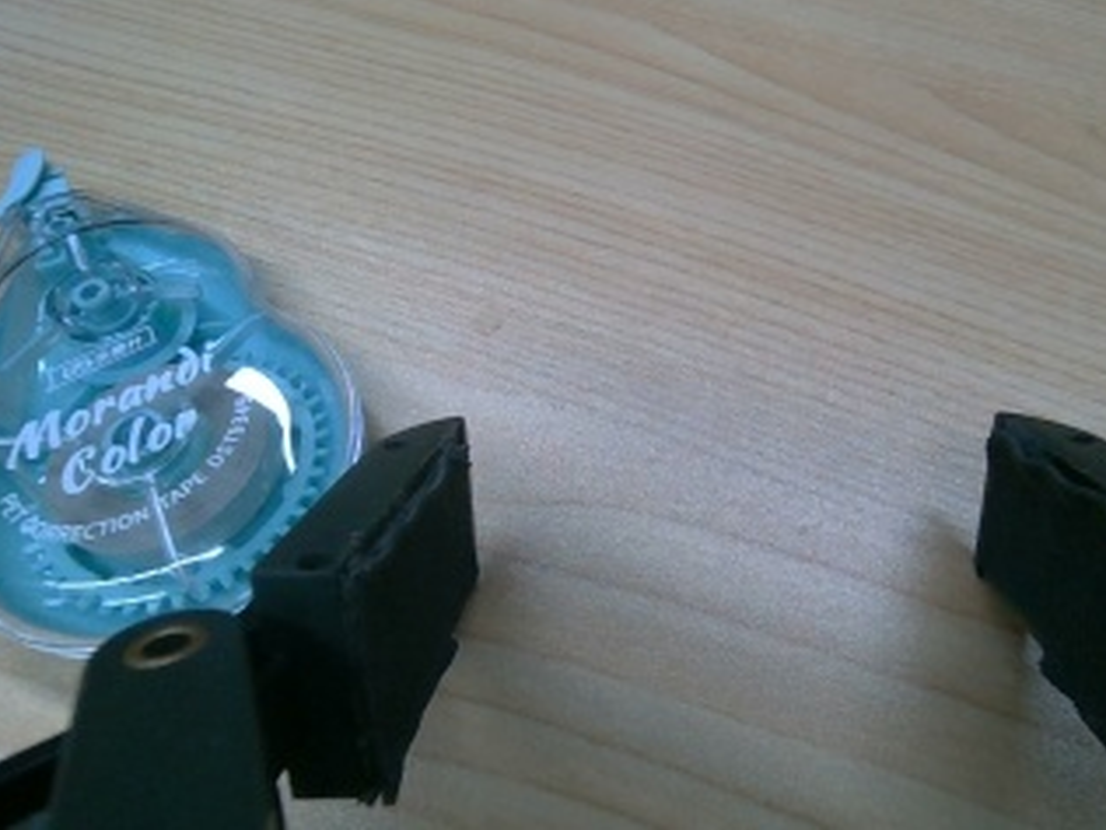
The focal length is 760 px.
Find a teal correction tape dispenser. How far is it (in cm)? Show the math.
Position in the image: (162, 436)
Edges: (25, 638), (219, 242)
Span in pixels = sqrt((219 - 25)**2 + (638 - 242)**2) = 441 px
Actual span ~ 6.2 cm
Distance = focal length * actual span / span in pixels = 760 * 6.2 / 441 = 10.7 cm
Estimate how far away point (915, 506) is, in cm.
11.2
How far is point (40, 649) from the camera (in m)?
0.100
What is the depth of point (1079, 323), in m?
0.128
